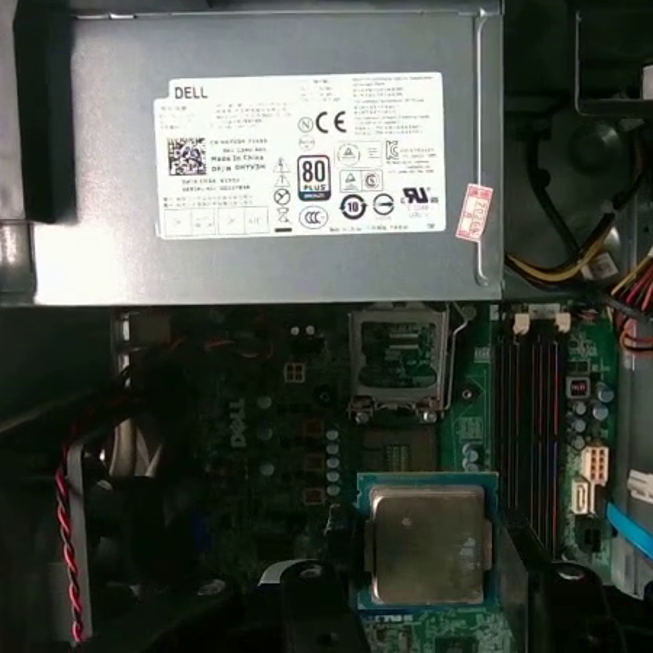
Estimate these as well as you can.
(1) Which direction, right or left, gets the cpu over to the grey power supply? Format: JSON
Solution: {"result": "left"}
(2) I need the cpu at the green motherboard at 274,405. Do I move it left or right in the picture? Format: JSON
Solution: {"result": "left"}
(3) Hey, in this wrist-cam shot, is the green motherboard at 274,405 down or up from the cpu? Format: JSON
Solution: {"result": "up"}
